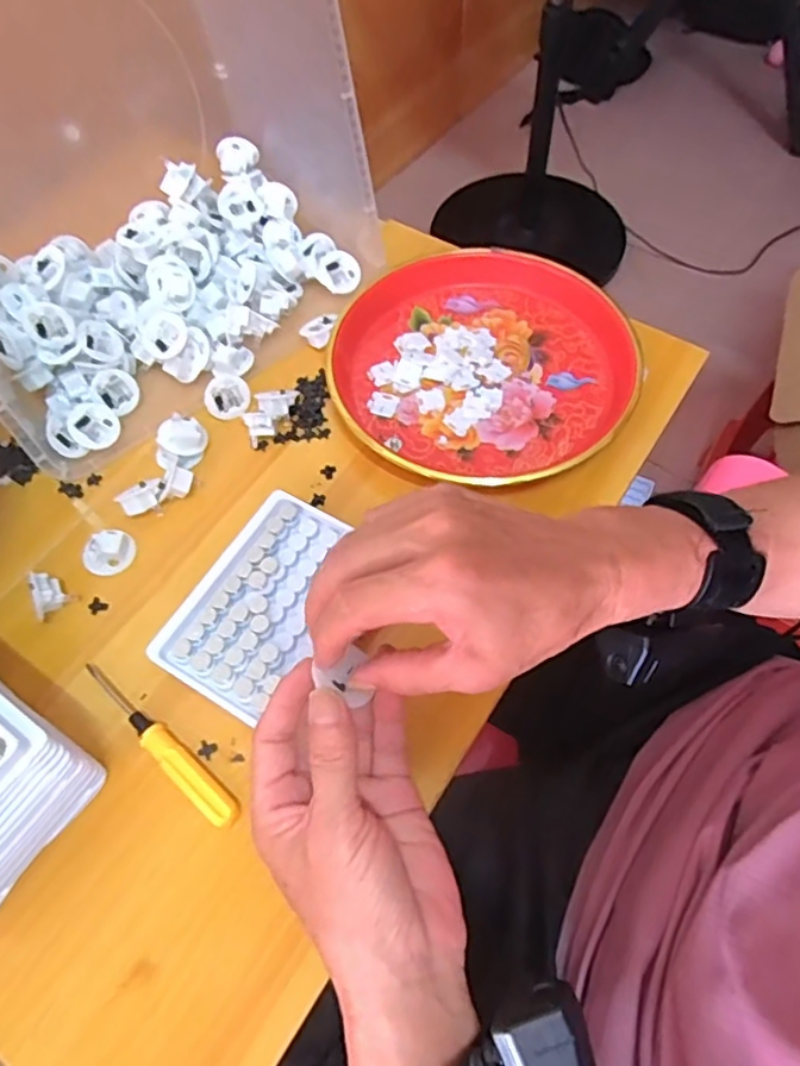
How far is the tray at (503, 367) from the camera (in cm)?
50.9
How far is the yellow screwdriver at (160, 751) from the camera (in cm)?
38.1
